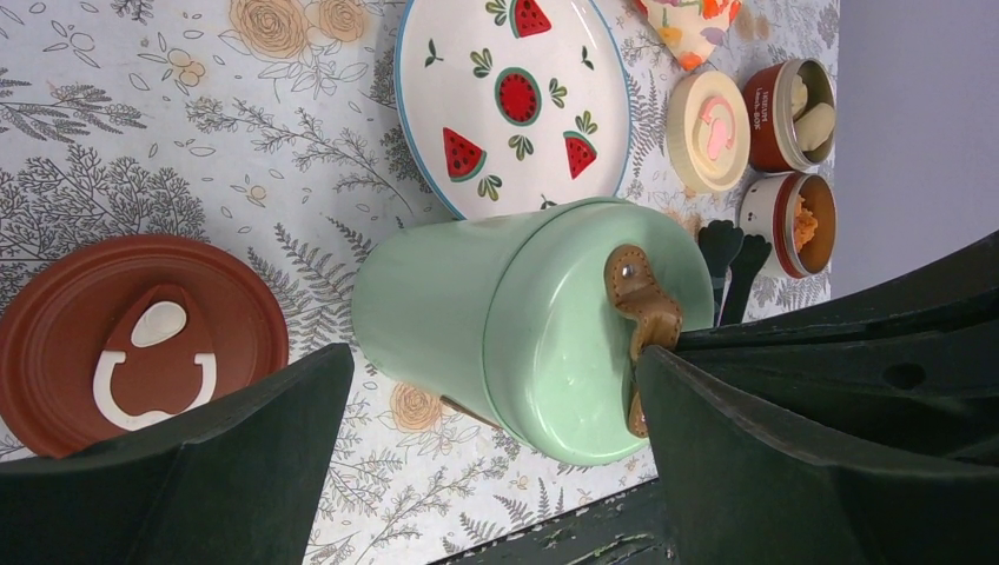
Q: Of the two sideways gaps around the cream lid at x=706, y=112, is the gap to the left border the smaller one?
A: no
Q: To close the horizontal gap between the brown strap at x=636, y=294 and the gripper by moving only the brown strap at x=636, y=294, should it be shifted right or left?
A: left
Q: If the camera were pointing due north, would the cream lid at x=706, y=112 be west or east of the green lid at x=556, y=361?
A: east
